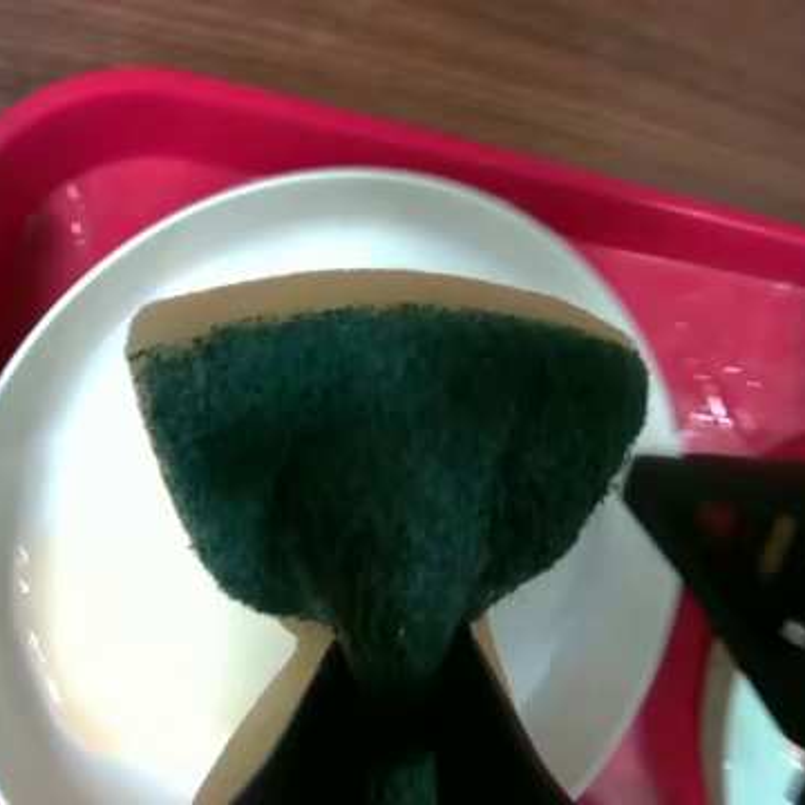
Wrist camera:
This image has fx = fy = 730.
planar gripper move to the green scouring sponge	0 millimetres left; 38 millimetres up
the white plate seen at (110, 667) side-to-side offset from the gripper axis	71 millimetres left
the white plate seen at (110, 667) camera distance	175 millimetres
